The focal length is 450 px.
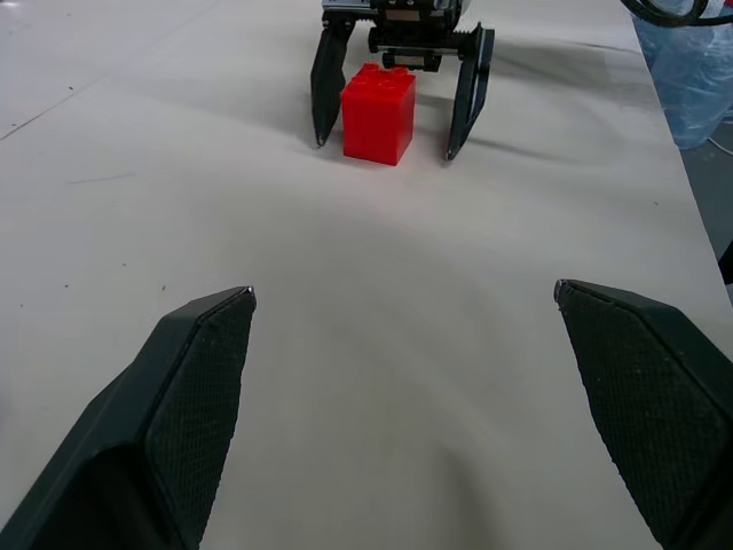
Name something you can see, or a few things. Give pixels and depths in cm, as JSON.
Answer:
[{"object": "red cube", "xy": [379, 112], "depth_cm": 22.2}]

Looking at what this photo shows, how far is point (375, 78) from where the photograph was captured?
0.228 meters

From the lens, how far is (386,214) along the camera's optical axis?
0.216 m

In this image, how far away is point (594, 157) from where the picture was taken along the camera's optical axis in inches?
9.84

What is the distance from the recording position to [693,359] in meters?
0.065

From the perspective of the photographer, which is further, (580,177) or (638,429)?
(580,177)

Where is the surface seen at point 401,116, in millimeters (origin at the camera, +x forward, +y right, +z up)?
(225, 17, 78)

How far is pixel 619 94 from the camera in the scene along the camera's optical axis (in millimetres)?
304

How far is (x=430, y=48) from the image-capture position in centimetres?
25.7

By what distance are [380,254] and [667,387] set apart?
5.43 inches

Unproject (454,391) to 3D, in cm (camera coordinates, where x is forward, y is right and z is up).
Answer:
(14.8, 2.8, -3.9)

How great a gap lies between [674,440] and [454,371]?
0.090m

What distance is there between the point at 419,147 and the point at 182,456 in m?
0.223

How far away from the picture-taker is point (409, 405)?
145 millimetres

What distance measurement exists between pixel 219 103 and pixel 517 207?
7.81 inches

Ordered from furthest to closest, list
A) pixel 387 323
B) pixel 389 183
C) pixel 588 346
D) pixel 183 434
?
1. pixel 389 183
2. pixel 387 323
3. pixel 588 346
4. pixel 183 434

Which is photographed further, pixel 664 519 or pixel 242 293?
pixel 242 293

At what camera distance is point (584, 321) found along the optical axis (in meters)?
0.090
